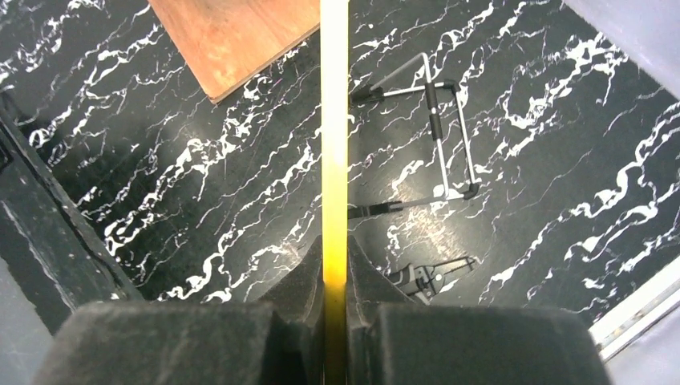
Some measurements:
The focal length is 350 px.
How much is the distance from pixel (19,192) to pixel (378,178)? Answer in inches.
About 22.4 inches
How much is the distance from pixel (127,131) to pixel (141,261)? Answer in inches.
About 7.9 inches
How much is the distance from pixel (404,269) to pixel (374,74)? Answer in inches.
About 10.4 inches
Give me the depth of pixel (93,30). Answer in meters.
About 0.550 meters
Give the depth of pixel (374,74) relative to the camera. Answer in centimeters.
About 47.9 centimeters
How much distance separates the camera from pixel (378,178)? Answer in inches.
About 18.4 inches
